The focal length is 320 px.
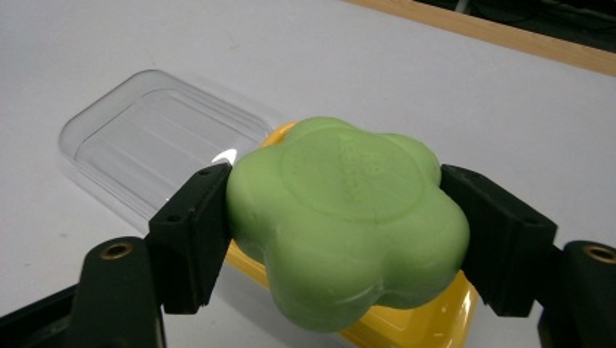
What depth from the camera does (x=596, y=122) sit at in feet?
0.776

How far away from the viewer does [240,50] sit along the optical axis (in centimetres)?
28.8

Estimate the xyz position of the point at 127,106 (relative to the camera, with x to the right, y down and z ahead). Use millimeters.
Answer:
(-143, -55, 250)

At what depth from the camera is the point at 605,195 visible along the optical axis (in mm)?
202

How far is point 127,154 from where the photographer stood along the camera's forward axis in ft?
0.733

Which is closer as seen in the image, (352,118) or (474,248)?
(474,248)

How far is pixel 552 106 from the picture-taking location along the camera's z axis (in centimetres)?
24.6

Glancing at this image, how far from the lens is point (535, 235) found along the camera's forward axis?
67 mm

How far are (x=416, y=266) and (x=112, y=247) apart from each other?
6.6cm

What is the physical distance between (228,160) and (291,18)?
0.594 ft

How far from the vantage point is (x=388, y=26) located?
1.006 feet

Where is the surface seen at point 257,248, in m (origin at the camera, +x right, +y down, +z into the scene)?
(-0.013, 0.019, 0.083)

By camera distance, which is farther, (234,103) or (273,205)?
(234,103)

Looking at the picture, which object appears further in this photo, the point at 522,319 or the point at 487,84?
the point at 487,84

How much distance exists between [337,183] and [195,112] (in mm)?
197

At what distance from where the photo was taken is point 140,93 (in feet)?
0.842

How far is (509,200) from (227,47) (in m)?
0.276
